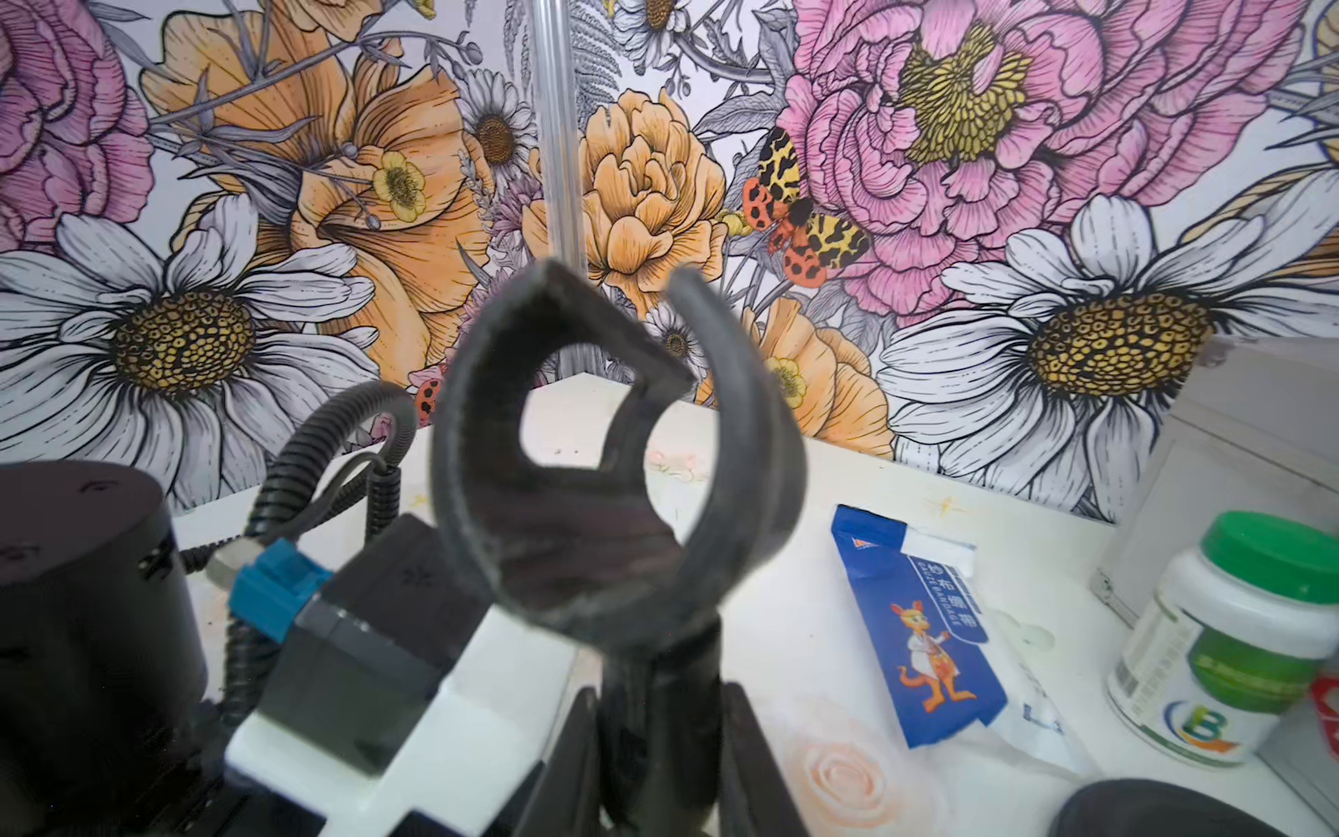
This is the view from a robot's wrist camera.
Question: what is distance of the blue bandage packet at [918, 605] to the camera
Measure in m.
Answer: 0.259

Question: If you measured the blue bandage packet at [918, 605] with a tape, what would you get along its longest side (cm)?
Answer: 12.8

